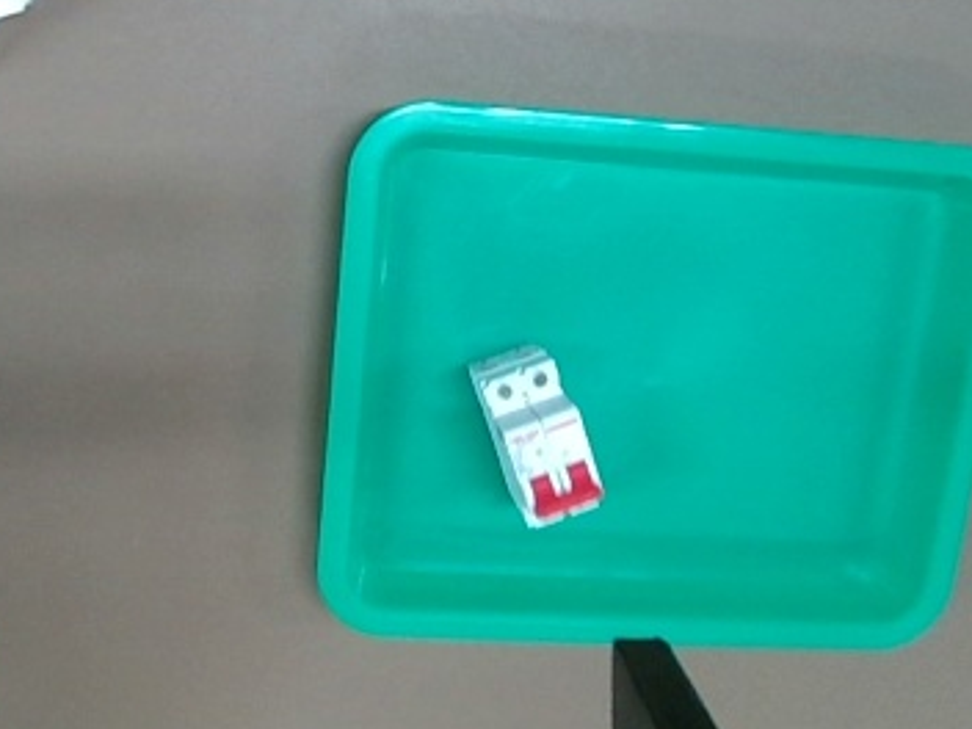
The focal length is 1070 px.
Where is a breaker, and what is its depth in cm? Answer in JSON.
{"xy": [534, 437], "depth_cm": 47.5}
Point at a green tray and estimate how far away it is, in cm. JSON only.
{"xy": [804, 271], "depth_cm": 53.6}
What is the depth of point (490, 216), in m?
0.517
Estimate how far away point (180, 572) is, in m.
0.541
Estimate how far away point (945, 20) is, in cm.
51.8
